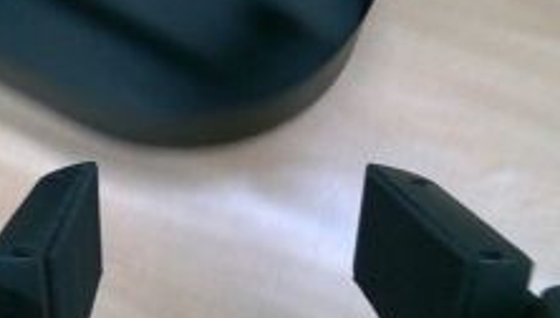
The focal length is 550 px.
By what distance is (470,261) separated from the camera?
0.247 ft

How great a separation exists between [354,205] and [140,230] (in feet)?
0.250

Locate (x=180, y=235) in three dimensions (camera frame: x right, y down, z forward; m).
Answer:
(-0.035, 0.027, 0.187)

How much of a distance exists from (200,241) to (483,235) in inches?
4.75

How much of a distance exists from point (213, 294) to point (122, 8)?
0.398 ft

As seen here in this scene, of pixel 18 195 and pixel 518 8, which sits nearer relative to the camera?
pixel 18 195

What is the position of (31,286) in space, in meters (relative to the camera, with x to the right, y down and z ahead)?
(-0.032, 0.017, 0.067)

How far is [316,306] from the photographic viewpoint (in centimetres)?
18.5

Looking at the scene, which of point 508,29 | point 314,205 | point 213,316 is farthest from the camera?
point 508,29

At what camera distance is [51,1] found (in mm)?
217

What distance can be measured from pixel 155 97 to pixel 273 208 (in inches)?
2.43

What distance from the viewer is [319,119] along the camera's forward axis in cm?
21.4

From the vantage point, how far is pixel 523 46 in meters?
0.241

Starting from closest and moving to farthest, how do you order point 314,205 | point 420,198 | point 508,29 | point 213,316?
point 420,198 → point 213,316 → point 314,205 → point 508,29

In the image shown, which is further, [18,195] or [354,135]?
[354,135]

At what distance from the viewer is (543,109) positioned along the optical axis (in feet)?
0.754

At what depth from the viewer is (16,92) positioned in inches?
7.87

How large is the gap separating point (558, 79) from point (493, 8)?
0.039 metres

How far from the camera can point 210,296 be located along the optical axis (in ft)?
0.593

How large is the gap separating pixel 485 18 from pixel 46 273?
0.221 meters

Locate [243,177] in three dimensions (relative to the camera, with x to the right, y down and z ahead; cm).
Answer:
(-1.4, 0.7, 19.9)

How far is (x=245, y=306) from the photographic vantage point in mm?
181
